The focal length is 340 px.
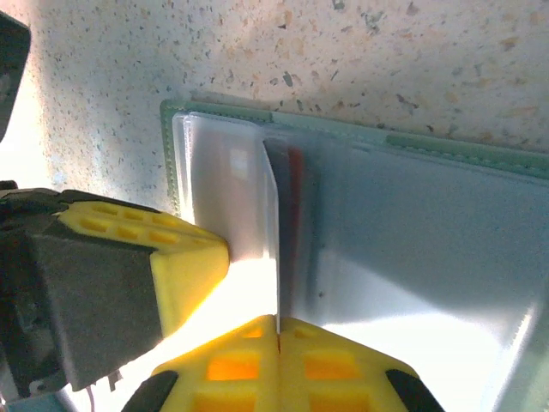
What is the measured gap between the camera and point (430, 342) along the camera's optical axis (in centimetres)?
10.3

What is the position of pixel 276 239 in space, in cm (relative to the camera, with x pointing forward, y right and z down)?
(12.5, 0.0, 1.1)

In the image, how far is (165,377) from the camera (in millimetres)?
61

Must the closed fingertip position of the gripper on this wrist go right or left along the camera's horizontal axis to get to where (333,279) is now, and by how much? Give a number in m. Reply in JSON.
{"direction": "right", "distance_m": 0.019}

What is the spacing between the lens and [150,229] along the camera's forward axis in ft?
0.42

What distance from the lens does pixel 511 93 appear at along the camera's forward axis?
2.99 inches

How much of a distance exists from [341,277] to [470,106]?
0.07 m

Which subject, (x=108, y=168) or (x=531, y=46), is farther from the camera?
(x=108, y=168)

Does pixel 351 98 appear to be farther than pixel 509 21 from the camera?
Yes

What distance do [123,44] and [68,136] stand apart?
0.11 m

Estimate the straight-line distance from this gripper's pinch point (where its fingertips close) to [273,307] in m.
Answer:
0.05

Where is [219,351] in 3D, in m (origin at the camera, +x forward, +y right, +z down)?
(0.071, -0.012, 0.030)

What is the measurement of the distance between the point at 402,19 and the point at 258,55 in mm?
49

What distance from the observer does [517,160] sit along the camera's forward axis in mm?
79

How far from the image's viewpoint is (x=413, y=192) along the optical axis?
0.306 ft

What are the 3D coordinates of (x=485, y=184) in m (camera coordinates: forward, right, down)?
(0.083, 0.052, -0.006)

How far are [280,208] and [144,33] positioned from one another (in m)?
0.10

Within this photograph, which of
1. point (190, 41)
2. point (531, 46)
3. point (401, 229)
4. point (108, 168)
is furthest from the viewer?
point (108, 168)

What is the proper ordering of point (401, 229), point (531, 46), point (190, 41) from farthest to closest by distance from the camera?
1. point (190, 41)
2. point (401, 229)
3. point (531, 46)

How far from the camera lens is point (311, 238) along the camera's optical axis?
0.12 meters

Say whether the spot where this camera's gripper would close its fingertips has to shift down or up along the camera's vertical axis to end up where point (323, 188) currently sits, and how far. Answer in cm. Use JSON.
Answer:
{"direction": "up", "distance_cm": 4.1}

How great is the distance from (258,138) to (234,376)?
7.7 centimetres

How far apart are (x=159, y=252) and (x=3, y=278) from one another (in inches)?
1.79

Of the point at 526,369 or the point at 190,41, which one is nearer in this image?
the point at 526,369

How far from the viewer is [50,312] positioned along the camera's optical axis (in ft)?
0.34

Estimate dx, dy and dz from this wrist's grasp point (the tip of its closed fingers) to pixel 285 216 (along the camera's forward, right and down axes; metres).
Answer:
(0.028, 0.002, -0.032)

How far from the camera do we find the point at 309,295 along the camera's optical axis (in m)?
0.13
